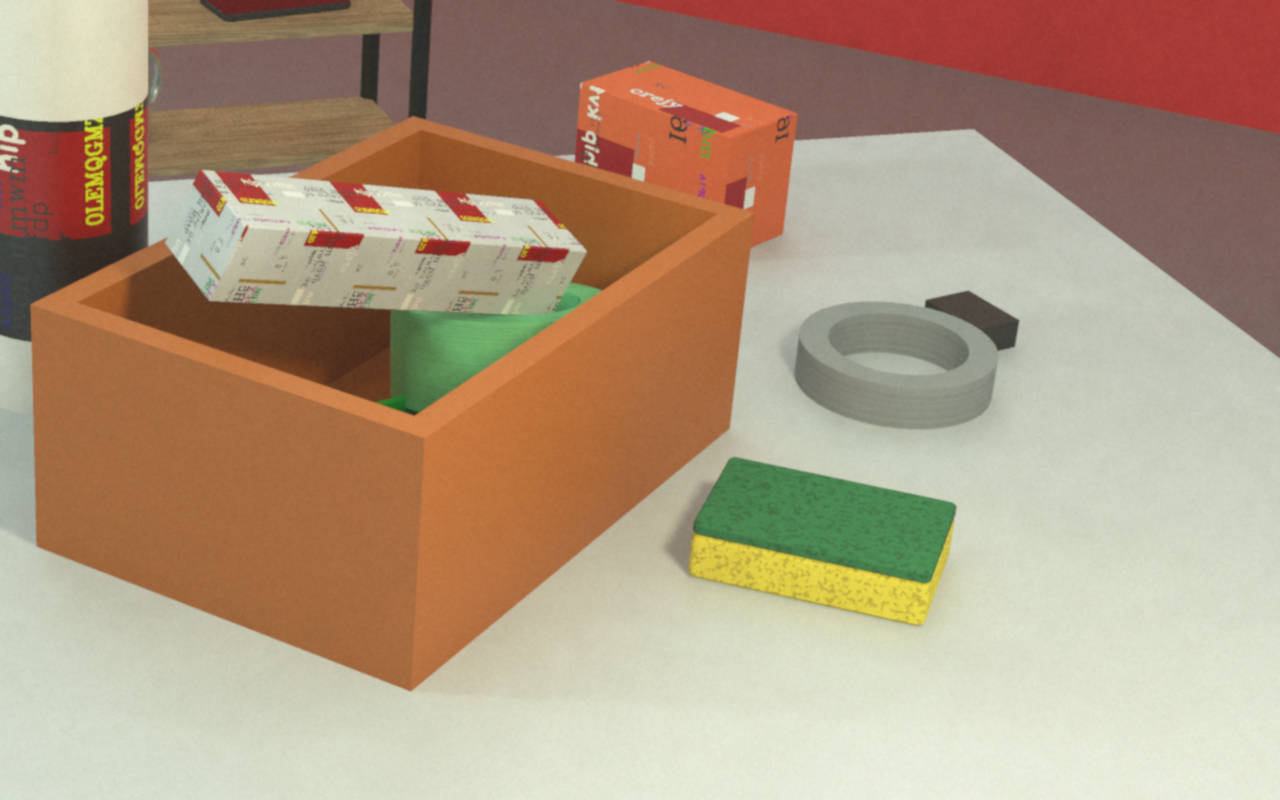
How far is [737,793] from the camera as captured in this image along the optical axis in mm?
1015

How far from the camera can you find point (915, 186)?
1.63 metres

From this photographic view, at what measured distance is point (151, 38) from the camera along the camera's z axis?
8.488 feet

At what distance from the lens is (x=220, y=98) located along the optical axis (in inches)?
160.79

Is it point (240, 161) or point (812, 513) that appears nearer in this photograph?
point (812, 513)

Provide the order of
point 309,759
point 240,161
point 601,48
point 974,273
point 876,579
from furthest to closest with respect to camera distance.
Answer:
point 601,48 > point 240,161 > point 974,273 > point 876,579 > point 309,759

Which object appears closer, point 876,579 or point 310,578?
point 310,578

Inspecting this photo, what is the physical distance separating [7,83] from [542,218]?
0.26 meters

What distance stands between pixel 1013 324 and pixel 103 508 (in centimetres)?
54.4

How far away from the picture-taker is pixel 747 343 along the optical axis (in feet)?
4.57

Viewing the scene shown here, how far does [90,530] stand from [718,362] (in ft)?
1.07

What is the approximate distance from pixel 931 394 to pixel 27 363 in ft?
1.50

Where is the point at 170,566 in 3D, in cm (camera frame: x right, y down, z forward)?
(-20.4, 7.2, 110.1)

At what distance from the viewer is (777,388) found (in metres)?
1.35

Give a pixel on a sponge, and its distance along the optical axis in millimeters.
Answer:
[823,540], 1146 millimeters

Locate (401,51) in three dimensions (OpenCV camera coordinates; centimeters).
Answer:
(-41.1, -60.0, 436.2)

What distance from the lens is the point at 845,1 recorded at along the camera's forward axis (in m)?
4.56

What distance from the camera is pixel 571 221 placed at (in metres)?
1.28
